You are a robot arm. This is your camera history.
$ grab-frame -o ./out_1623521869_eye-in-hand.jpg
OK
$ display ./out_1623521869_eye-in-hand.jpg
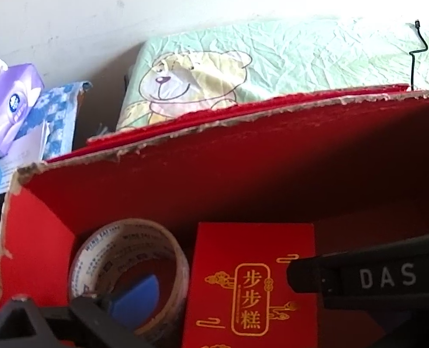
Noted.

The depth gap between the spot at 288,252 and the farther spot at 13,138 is 22.5 centimeters.
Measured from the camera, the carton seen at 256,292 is 18.4 centimeters away.
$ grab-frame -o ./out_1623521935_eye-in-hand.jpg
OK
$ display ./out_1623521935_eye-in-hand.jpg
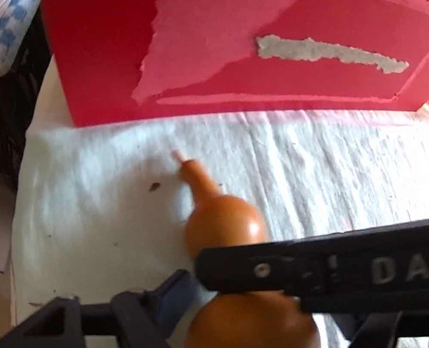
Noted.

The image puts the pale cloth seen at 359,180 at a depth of 20.6 centimeters.
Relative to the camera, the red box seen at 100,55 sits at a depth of 14.7 centimeters.
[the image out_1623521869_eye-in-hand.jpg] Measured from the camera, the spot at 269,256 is 19.7 centimeters away.
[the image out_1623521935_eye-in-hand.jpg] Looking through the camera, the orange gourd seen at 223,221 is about 13.9 centimeters away.
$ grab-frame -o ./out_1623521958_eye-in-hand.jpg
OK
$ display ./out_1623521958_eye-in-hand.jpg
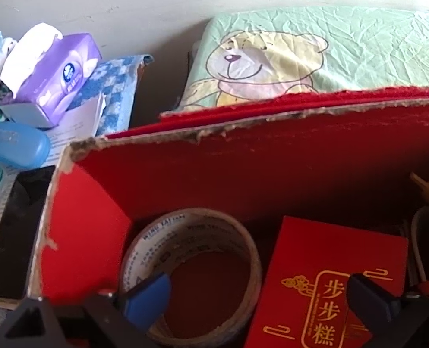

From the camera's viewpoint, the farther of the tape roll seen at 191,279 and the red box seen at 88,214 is the tape roll.
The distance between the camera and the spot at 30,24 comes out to 49.6 centimeters.
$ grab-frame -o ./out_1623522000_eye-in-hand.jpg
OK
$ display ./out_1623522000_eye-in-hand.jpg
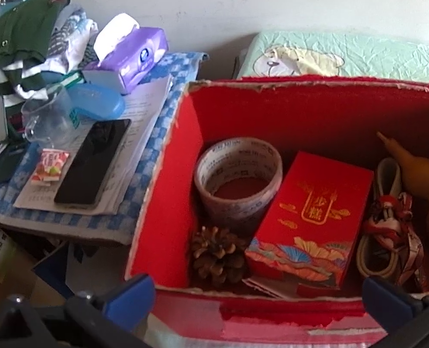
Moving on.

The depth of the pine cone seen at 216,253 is 25.9 centimeters.
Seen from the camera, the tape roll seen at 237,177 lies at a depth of 35.7 centimeters.
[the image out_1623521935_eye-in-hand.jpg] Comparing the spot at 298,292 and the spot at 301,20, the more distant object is the spot at 301,20.
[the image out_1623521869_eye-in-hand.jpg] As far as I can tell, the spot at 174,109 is 37.4 centimeters from the camera.
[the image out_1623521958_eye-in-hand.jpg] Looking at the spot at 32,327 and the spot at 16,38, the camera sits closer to the spot at 32,327.
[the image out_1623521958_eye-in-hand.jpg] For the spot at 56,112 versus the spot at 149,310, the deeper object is the spot at 56,112.
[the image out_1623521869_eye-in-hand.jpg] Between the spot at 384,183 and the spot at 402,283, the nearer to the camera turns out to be the spot at 402,283.
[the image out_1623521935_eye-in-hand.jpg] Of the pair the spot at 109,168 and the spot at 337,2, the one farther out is the spot at 109,168.
